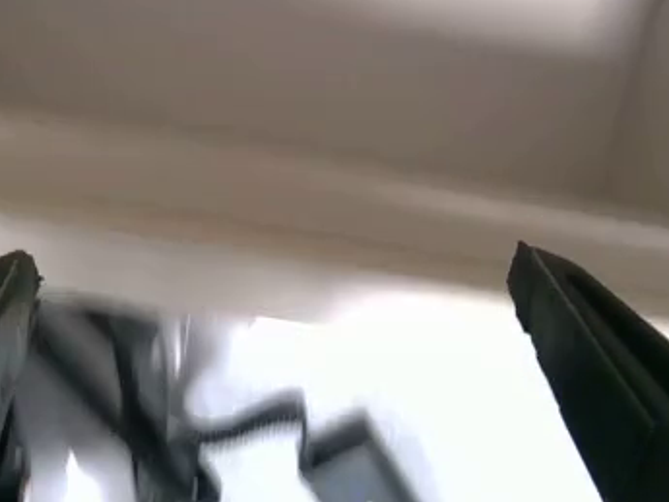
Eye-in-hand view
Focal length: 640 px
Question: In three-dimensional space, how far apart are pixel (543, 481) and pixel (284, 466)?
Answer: 30.0 centimetres

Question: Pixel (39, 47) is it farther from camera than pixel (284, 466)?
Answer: nope

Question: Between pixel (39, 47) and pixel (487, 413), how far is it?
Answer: 61.0 centimetres

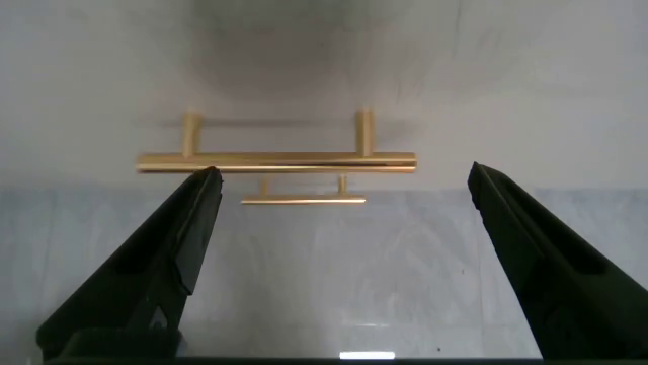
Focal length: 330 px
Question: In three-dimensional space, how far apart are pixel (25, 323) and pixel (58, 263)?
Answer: 11.2 centimetres

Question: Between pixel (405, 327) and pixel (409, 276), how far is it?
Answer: 8.1 centimetres

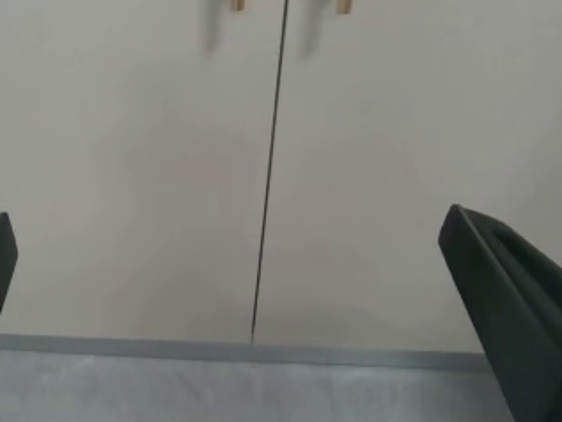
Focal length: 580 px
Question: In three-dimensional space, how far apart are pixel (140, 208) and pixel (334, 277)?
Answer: 24.8 centimetres

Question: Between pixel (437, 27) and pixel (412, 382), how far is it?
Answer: 51.9 centimetres

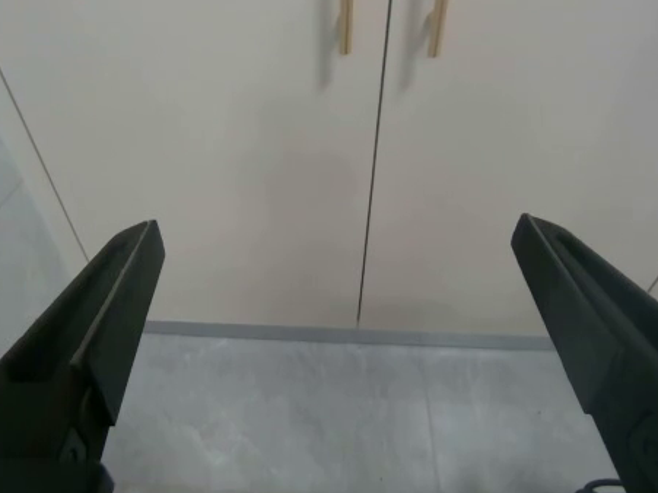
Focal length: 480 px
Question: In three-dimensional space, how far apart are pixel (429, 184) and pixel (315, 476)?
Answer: 45.2 centimetres

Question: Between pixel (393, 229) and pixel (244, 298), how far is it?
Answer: 26.6 centimetres

